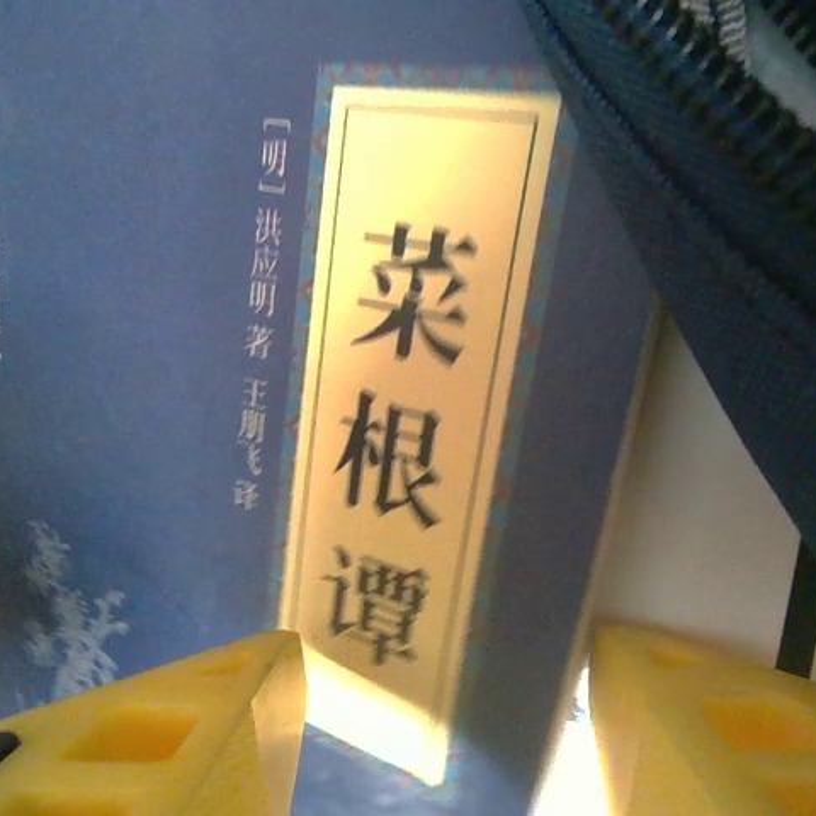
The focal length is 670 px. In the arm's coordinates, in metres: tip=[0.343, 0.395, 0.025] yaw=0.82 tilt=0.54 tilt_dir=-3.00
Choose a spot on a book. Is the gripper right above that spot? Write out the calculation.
Book: at (298, 305)
Going straight down, the gripper lands at: (446, 663)
Error right in the image ≈ -0.020 m
Error up in the image ≈ 0.050 m
Image right, in the arm's axes = (cos(yaw), sin(yaw)) = (cos(0.82), sin(0.82)) = (0.682, 0.731)
Image up, in the arm's axes = (-sin(yaw), cos(yaw)) = (-0.731, 0.682)
Move = error right * image right + error up * image up = -0.020 * (0.682, 0.731) + 0.050 * (-0.731, 0.682) = (-0.050, 0.019) m
Target = tip + move = (0.343, 0.395) + (-0.050, 0.019) = (0.293, 0.414) m
Length of the move = sqrt((-0.050)^2 + 0.019^2) = 0.053 m
Lined up (within 0.02 m)? 0.053 >= 0.02, so no
